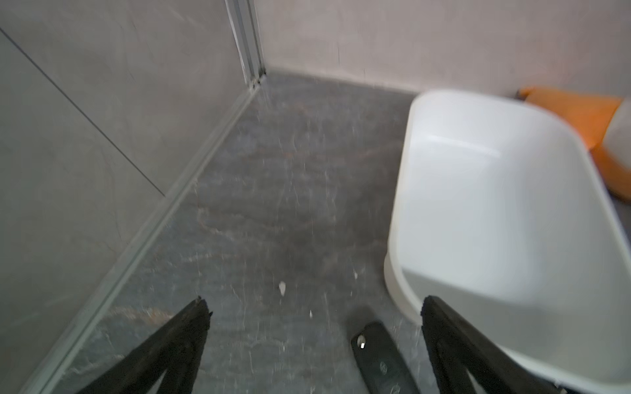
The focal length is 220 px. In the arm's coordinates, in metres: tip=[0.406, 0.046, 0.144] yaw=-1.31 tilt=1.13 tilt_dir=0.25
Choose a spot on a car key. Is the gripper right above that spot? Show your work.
Car key: pixel (386, 375)
Where the gripper would land: (314, 341)
Offset right in the image ≈ 0.053 m
Offset up in the image ≈ -0.021 m
Image right, in the arm's axes = (cos(yaw), sin(yaw)) = (cos(-1.31), sin(-1.31)) = (0.258, -0.966)
Image up, in the arm's axes = (-sin(yaw), cos(yaw)) = (0.966, 0.258)
Move = offset right × image right + offset up × image up = 0.053 × (0.258, -0.966) + (-0.021) × (0.966, 0.258) = (-0.007, -0.057) m
Target = tip + move = (0.406, 0.046) + (-0.007, -0.057) = (0.399, -0.011) m
Distance to move = √((-0.007)² + (-0.057)²) = 0.057 m
Lined up (within 0.02 m)? 0.057 ≥ 0.02, so no
